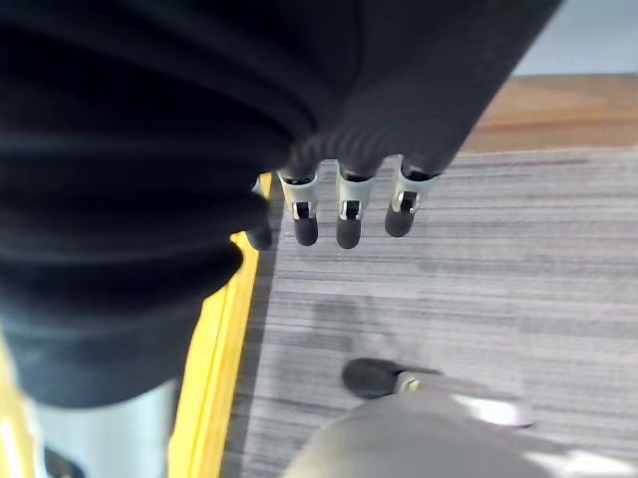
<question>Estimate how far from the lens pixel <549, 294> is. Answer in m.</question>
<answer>Around 0.53 meters</answer>
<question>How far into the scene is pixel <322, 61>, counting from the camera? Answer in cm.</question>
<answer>Around 7 centimeters</answer>
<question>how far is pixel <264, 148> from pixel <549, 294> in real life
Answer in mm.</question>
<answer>Around 625 millimeters</answer>
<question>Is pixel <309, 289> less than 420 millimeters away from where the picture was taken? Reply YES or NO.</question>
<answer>NO</answer>
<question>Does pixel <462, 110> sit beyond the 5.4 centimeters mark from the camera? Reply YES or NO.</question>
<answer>YES</answer>
